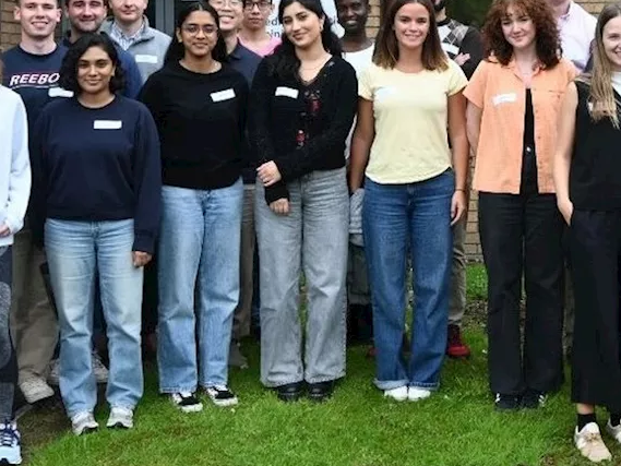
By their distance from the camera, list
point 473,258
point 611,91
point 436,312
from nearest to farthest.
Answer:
1. point 611,91
2. point 436,312
3. point 473,258

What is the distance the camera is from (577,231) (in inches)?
183

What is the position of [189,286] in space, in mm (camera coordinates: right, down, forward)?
(-578, 256, 5527)

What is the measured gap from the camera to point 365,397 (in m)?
5.63

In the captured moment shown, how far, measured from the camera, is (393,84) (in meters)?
5.28

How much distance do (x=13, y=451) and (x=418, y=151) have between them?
2237 millimetres

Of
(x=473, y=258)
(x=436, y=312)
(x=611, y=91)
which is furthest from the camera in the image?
(x=473, y=258)

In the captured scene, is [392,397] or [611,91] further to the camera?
[392,397]

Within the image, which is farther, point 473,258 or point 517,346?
point 473,258

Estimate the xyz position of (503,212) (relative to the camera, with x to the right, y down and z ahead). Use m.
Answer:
(0.89, -0.09, 5.09)

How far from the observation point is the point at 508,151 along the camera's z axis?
5015 mm

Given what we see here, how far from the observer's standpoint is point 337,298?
559 centimetres

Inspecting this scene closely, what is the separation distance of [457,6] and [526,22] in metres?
4.05

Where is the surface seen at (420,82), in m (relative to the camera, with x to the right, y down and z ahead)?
(0.52, -0.71, 5.27)

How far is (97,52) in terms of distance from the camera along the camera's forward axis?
16.8 feet

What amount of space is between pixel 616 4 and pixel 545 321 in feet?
4.91

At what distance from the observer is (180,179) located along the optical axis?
214 inches

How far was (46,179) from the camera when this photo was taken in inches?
206

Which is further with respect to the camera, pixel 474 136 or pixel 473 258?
pixel 473 258

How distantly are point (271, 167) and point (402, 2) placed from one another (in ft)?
3.25

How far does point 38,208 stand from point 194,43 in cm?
105

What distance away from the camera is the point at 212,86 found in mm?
5414

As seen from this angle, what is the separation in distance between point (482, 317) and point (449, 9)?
277 cm
